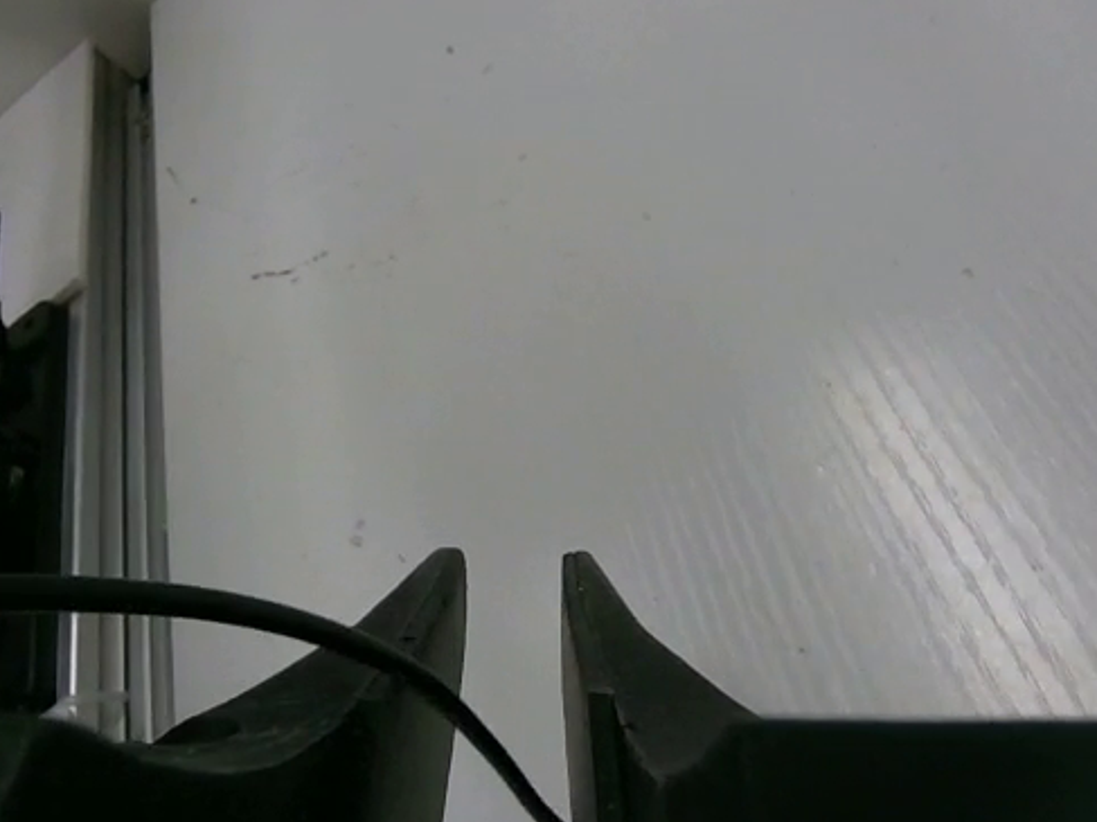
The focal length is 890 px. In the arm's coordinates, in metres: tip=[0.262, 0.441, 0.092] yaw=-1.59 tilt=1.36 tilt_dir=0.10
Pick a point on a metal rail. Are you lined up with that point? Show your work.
Metal rail: pixel (120, 374)
Spot straight below the gripper: (670, 660)
Offset right in the image ≈ -0.244 m
Offset up in the image ≈ 0.150 m
Image right, in the arm's axes = (cos(yaw), sin(yaw)) = (cos(-1.59), sin(-1.59)) = (-0.019, -1.000)
Image up, in the arm's axes = (-sin(yaw), cos(yaw)) = (1.000, -0.019)
Move = offset right × image right + offset up × image up = -0.244 × (-0.019, -1.000) + 0.150 × (1.000, -0.019) = (0.155, 0.241) m
Target = tip + move = (0.262, 0.441) + (0.155, 0.241) = (0.417, 0.682) m
Distance to move = √(0.155² + 0.241²) = 0.287 m
Lined up (within 0.02 m)? 0.287 ≥ 0.02, so no
